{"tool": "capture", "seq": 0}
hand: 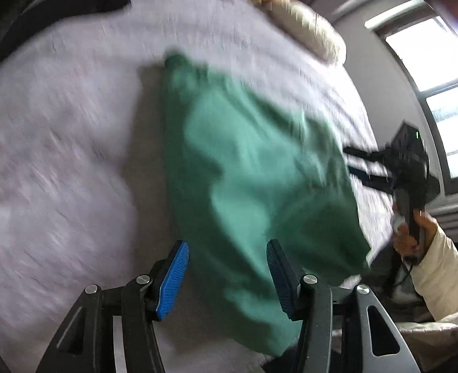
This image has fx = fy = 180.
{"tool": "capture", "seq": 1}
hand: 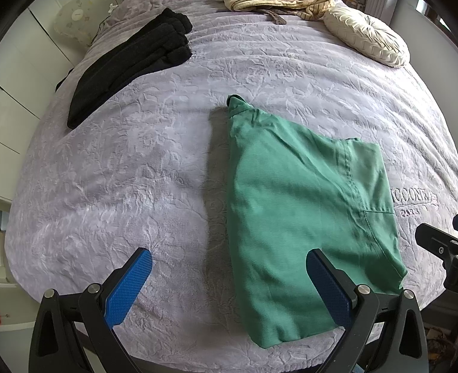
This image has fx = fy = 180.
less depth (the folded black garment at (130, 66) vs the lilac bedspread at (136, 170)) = The lilac bedspread
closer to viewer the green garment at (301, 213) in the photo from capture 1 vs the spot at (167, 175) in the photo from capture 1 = The green garment at (301, 213) in the photo from capture 1
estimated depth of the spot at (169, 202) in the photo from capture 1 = 11 inches
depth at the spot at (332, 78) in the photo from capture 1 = 13 inches
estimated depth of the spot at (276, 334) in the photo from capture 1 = 6 inches
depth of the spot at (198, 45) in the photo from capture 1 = 17 inches
